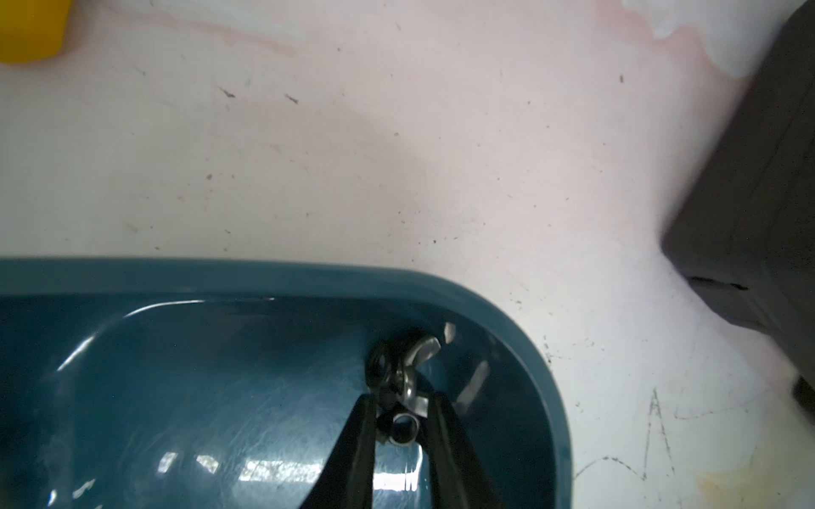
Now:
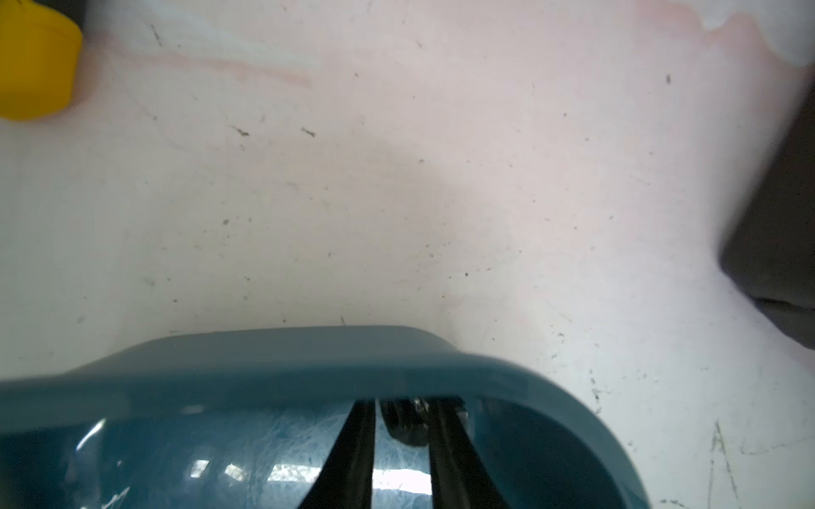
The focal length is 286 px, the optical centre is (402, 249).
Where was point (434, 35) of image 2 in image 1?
[412, 20]
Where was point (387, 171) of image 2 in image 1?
[365, 141]
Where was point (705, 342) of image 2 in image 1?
[646, 317]
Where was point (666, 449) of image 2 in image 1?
[609, 411]
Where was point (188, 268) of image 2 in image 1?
[170, 218]
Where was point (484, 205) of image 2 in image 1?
[453, 179]
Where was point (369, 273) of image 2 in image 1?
[344, 234]
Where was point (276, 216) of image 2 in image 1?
[258, 175]
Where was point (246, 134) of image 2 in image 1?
[232, 95]
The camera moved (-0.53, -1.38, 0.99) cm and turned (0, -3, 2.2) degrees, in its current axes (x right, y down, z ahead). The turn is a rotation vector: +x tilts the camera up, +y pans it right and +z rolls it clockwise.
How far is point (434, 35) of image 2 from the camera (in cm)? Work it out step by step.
Same point in image 1: (412, 20)
Lens distortion: small, but non-square pixels can throw off triangulation
Depth by eye ≈ 11.3 cm
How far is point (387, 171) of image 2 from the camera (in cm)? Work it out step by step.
Same point in image 1: (365, 141)
Lens distortion: small
Without the rotation = (365, 141) rotated by (0, 3, -2.2) degrees = (376, 143)
Disparity in y = 143 - 171 = -28 px
Pixels from centre = 143 - 249 = -106 px
Depth = (focal length * move down - pixels from centre * move ahead) / disparity = (286 * (-1.38) - (-106) * 0.99) / (-28) = (-394.68 - (-104.94)) / (-28) = -289.74 / (-28) = 10.3 cm
